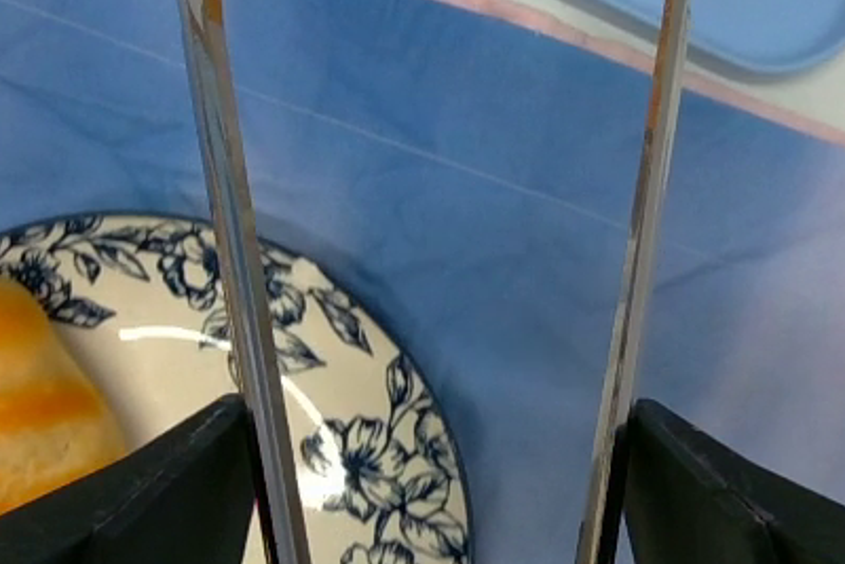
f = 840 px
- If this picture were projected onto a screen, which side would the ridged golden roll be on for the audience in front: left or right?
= left
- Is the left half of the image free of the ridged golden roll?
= no
